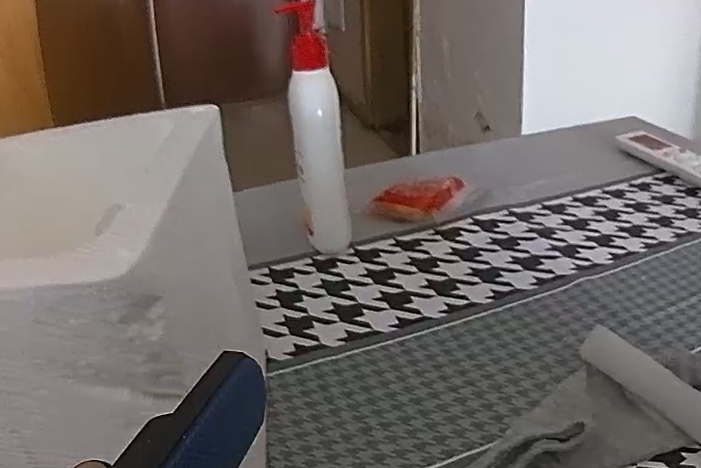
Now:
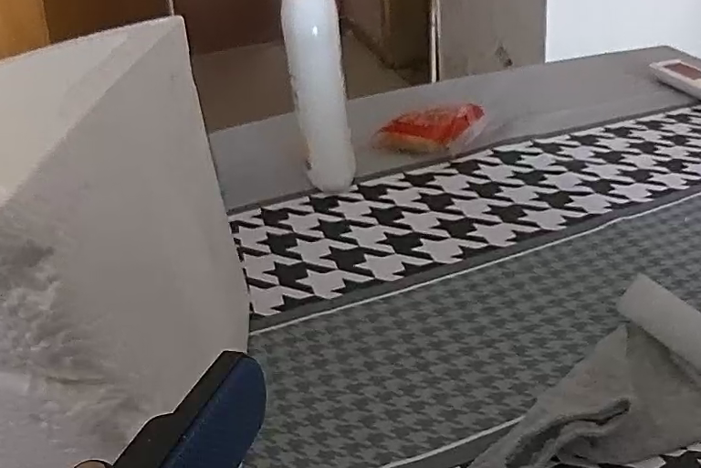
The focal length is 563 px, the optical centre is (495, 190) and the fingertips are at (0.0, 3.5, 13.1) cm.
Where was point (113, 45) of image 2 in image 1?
[164, 130]
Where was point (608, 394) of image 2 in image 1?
[569, 419]
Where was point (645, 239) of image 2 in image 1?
[605, 295]
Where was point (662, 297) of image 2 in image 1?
[617, 344]
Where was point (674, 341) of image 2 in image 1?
[627, 380]
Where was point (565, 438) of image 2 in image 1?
[534, 452]
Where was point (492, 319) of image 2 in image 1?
[473, 363]
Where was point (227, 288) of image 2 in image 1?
[249, 338]
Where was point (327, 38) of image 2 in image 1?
[330, 120]
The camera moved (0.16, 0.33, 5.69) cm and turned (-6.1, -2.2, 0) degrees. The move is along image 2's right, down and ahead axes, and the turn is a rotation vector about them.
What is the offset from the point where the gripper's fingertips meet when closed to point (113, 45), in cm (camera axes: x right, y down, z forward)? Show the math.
Same point in image 1: (164, 130)
Lens distortion: too large to triangulate
Depth ≈ 19.8 cm
Right of the camera ≈ -16.6 cm
Down from the camera ≈ -6.3 cm
Offset = (right, down, depth) − fingertips = (-16.6, -6.3, 19.8) − (0.0, 3.5, 13.1) = (-16.6, -9.8, 6.7) cm
Between the fingers? no
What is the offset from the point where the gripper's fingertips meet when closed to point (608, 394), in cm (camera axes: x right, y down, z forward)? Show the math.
Same point in image 1: (569, 419)
Lens distortion: too large to triangulate
Depth ≈ 22.0 cm
Right of the camera ≈ 4.7 cm
Down from the camera ≈ 8.5 cm
Offset = (right, down, depth) − fingertips = (4.7, 8.5, 22.0) − (0.0, 3.5, 13.1) = (4.7, 5.0, 8.9) cm
Between the fingers? no
